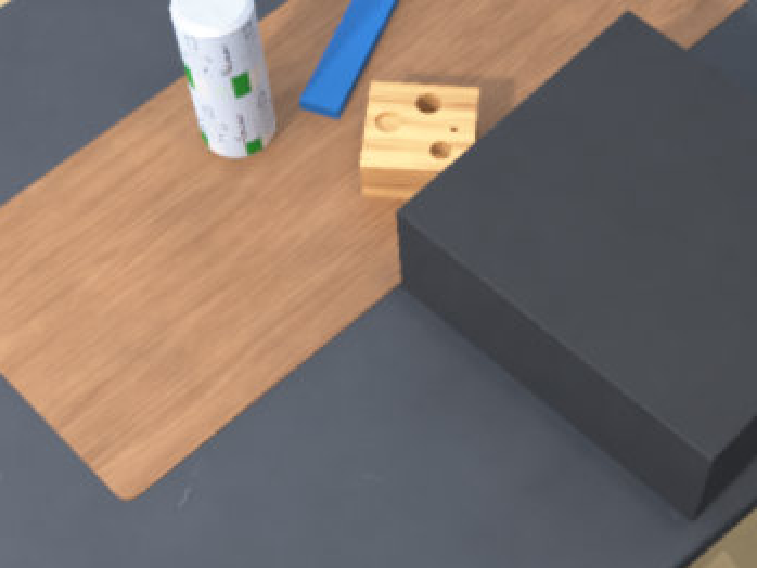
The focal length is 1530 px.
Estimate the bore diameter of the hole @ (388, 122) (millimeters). 19
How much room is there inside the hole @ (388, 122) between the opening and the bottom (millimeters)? 5
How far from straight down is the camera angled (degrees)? 32
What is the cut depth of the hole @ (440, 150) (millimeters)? 13
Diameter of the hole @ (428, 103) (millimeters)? 18
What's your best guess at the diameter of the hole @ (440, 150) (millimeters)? 15
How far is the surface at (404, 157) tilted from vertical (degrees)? 88
